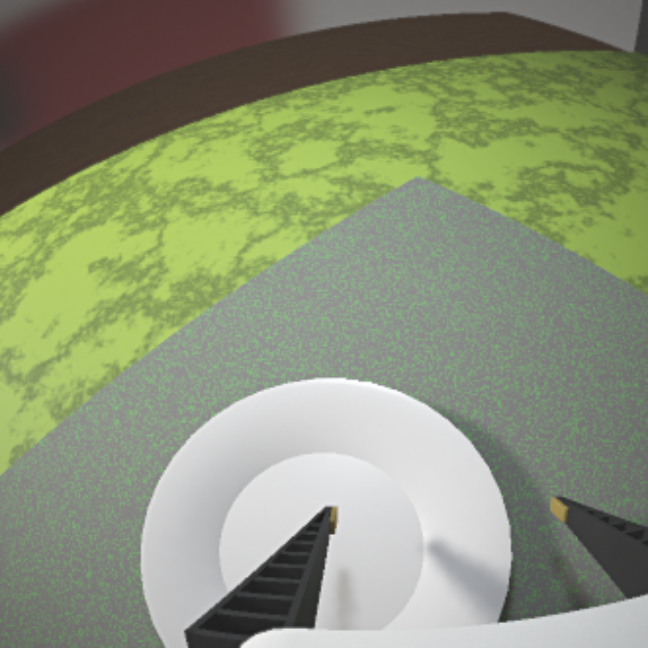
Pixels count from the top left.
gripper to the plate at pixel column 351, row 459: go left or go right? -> left
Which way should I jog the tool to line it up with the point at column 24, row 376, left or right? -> left
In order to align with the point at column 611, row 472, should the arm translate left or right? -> right
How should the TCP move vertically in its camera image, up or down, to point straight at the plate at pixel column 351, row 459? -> up
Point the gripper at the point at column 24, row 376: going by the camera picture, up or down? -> up
